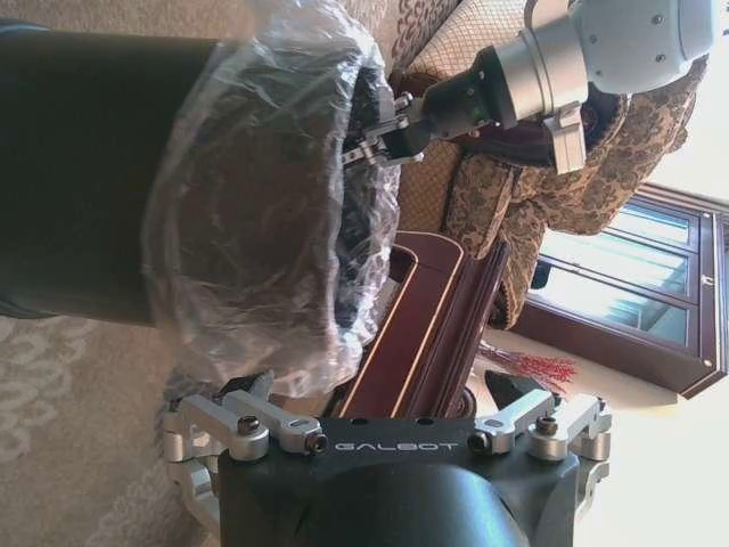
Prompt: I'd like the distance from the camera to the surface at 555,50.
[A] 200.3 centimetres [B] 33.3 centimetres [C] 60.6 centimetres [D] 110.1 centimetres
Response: [B]

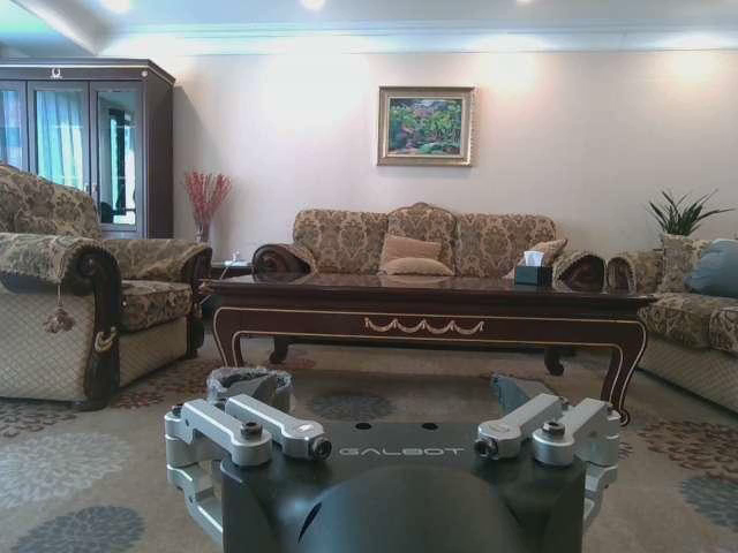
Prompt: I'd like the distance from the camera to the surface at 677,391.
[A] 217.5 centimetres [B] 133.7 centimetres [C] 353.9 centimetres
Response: [A]

